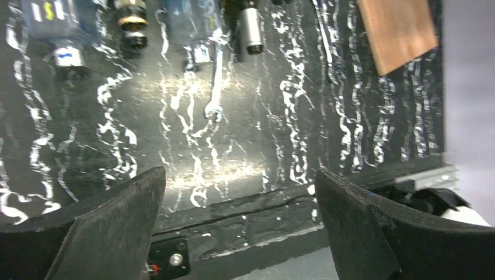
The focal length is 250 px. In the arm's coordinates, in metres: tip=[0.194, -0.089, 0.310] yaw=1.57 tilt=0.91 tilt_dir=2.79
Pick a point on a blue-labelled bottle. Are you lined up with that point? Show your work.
Blue-labelled bottle: at (60, 20)
Spot straight below the gripper: (169, 145)
Error right in the image ≈ -0.132 m
Error up in the image ≈ 0.153 m
Image right, in the arm's axes = (cos(yaw), sin(yaw)) = (cos(1.57), sin(1.57)) = (0.001, 1.000)
Image up, in the arm's axes = (-sin(yaw), cos(yaw)) = (-1.000, 0.001)
Move = error right × image right + error up × image up = -0.132 × (0.001, 1.000) + 0.153 × (-1.000, 0.001) = (-0.153, -0.132) m
Target = tip + move = (0.194, -0.089) + (-0.153, -0.132) = (0.041, -0.221) m
Distance to move = √((-0.153)² + (-0.132)²) = 0.202 m
Lined up (within 0.02 m)? 0.202 ≥ 0.02, so no
